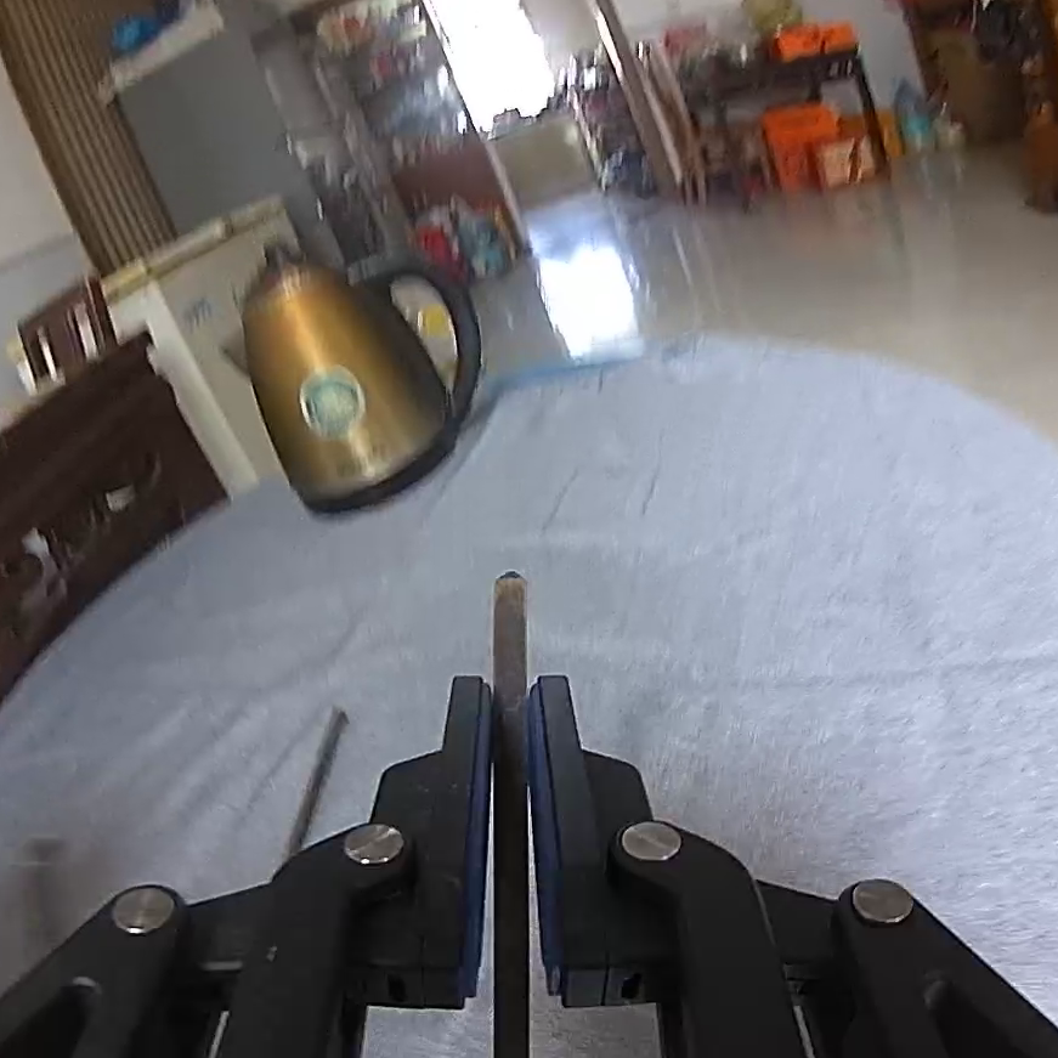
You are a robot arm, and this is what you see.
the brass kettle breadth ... 20.2 centimetres
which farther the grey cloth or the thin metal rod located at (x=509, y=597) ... The grey cloth
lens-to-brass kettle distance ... 60.3 centimetres
